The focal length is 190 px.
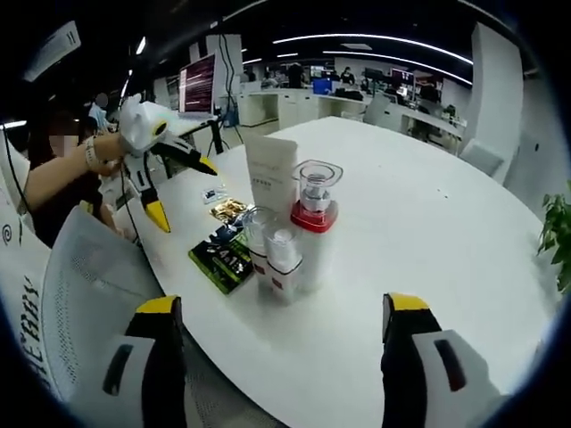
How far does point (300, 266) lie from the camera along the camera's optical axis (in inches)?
7.21

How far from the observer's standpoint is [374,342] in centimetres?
17.0

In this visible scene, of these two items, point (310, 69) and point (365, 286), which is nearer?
point (365, 286)

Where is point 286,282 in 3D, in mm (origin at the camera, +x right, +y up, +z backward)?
(4, -68, -182)

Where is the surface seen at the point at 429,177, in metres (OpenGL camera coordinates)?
(0.464, 0.117, -0.457)

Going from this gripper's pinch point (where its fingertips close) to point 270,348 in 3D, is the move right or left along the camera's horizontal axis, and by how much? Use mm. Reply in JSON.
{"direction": "left", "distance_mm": 25}

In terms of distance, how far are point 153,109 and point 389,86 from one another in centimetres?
504.4

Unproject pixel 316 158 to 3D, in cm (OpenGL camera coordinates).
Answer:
(10.0, 17.0, -54.4)

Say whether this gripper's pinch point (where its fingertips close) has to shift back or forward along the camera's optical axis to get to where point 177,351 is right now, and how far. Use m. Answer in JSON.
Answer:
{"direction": "back", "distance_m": 0.074}

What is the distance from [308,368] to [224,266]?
0.19 metres

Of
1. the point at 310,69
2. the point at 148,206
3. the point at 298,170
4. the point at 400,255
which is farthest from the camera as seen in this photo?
the point at 310,69

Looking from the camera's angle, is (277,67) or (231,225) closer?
(231,225)

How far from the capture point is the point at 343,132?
0.76 m

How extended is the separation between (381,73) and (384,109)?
133.37 inches

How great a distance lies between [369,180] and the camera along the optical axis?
44.0cm

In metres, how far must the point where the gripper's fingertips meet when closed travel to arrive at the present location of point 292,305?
0.11

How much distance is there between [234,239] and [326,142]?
52.9 cm

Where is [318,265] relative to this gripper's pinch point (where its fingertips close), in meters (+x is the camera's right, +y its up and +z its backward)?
(0.026, 0.002, -0.064)

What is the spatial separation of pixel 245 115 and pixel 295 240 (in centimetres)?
369.5

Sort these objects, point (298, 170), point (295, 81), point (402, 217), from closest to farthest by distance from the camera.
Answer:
1. point (298, 170)
2. point (402, 217)
3. point (295, 81)

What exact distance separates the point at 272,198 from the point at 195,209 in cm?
27.5

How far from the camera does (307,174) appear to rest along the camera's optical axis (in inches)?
5.69

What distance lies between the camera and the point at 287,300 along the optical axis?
8.49 inches

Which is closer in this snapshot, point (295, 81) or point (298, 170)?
point (298, 170)

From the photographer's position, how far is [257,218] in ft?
0.57

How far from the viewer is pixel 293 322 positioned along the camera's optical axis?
0.668 feet

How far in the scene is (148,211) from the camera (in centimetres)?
20.9
